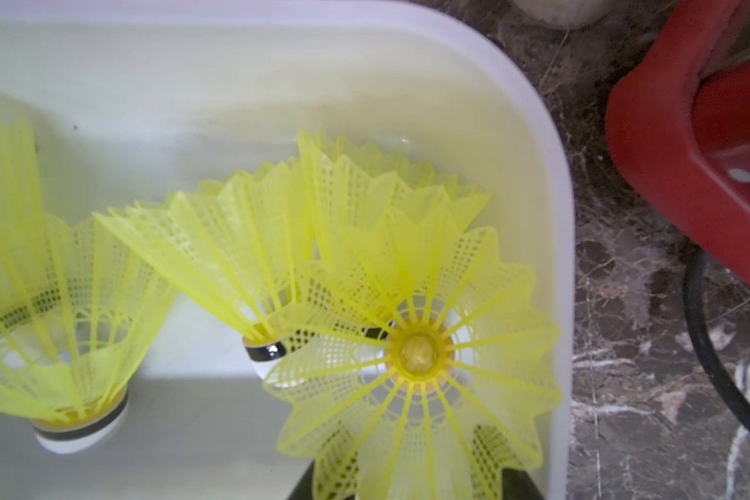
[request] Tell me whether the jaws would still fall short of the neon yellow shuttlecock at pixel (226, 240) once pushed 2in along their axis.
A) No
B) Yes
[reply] A
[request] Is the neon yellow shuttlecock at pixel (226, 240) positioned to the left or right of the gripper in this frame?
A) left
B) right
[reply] A
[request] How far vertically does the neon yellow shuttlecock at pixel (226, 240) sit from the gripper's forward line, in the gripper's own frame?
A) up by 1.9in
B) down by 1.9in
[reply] A
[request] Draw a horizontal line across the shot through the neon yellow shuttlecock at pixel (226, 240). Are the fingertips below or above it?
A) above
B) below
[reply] B
